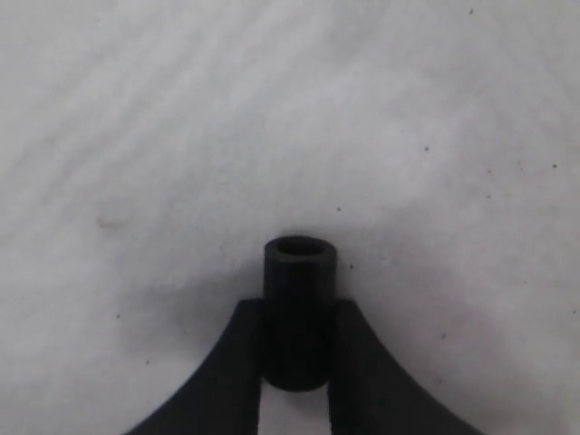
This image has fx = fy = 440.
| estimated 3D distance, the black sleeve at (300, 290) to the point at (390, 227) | 3.2 centimeters |
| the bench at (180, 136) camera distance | 11.1 centimeters |
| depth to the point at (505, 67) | 10.7 centimeters |
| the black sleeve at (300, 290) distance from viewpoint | 10.2 centimeters |
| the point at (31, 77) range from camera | 10.8 centimeters |
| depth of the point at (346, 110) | 11.0 centimeters |
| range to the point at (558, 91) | 10.8 centimeters |
